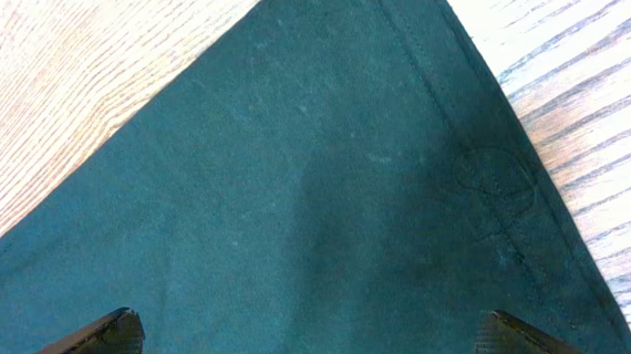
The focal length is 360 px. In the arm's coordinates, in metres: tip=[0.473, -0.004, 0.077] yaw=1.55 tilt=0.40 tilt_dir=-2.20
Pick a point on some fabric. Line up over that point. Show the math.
Fabric: at (313, 210)
Spot straight below the gripper: (366, 236)
Error right in the picture ≈ -0.027 m
Error up in the picture ≈ 0.010 m
Picture right, in the arm's axes = (cos(yaw), sin(yaw)) = (cos(1.55), sin(1.55)) = (0.021, 1.000)
Picture up, in the arm's axes = (-sin(yaw), cos(yaw)) = (-1.000, 0.021)
Move = error right · picture right + error up · picture up = -0.027 · (0.021, 1.000) + 0.010 · (-1.000, 0.021) = (-0.011, -0.027) m
New position = tip + move = (0.473, -0.004) + (-0.011, -0.027) = (0.462, -0.031) m
Distance to move = √((-0.011)² + (-0.027)²) = 0.029 m
Lined up before moving (within 0.02 m)? 0.029 ≥ 0.02, so no
